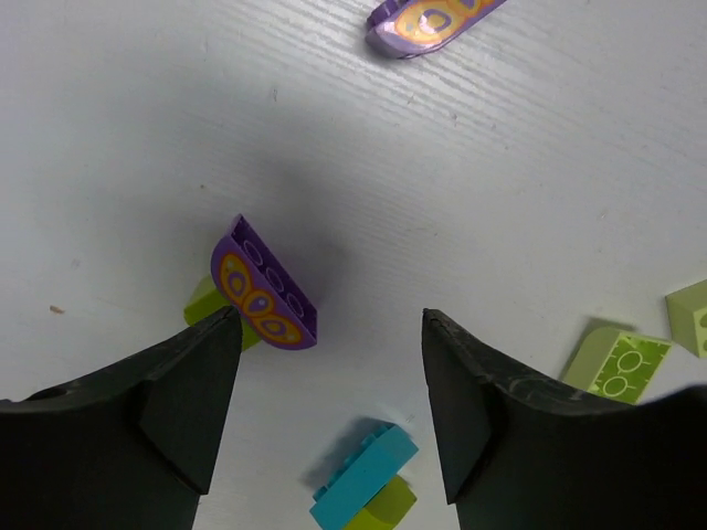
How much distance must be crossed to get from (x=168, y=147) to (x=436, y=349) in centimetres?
14.6

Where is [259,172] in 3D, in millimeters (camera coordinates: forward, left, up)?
(197, 39, 44)

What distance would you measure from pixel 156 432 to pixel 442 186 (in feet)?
0.529

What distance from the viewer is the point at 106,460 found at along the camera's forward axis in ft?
0.221

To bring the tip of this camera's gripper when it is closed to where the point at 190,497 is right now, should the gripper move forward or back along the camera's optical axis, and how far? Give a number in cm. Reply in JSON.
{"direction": "back", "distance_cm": 4.6}

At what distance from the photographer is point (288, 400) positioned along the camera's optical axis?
247 mm

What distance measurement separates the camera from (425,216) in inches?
8.22

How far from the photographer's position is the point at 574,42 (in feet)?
0.597

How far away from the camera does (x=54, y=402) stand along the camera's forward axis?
0.223 feet

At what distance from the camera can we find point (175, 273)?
0.701ft

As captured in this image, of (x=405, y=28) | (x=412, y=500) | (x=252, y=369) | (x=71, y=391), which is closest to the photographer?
(x=71, y=391)

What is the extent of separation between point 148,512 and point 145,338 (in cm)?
15.9

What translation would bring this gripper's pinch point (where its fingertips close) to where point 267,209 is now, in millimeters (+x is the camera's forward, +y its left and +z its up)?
(54, 31, 45)

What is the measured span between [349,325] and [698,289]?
0.186 metres

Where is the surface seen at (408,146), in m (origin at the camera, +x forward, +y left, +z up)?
(0.195, -0.028, 0.055)

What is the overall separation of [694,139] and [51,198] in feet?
0.980

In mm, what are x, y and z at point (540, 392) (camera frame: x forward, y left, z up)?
(76, -35, -22)

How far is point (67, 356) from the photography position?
0.229 metres

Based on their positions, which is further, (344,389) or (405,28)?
(344,389)

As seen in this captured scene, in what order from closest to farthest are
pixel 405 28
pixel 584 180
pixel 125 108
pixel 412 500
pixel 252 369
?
1. pixel 405 28
2. pixel 125 108
3. pixel 584 180
4. pixel 252 369
5. pixel 412 500

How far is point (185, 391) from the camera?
3.87 inches

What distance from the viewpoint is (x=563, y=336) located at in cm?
23.9

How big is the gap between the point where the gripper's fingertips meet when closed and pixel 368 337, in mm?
88

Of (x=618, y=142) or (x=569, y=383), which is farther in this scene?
(x=569, y=383)

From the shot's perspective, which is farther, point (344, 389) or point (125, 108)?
point (344, 389)

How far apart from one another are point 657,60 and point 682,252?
0.098 meters

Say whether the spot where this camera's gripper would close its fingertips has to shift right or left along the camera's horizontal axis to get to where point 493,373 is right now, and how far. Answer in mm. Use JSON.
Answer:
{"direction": "right", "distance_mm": 35}
